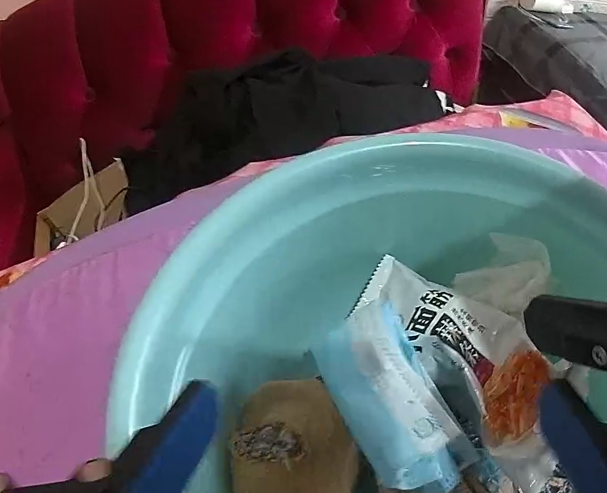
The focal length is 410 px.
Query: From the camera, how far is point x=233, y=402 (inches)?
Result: 7.3 inches.
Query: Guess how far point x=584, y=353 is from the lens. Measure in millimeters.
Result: 84 millimeters.
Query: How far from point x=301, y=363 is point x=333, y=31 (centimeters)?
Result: 76.4 centimeters.
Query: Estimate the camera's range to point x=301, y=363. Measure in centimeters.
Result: 21.9 centimeters.
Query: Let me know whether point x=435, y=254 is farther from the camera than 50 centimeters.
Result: No.
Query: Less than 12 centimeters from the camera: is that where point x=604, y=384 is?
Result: No.
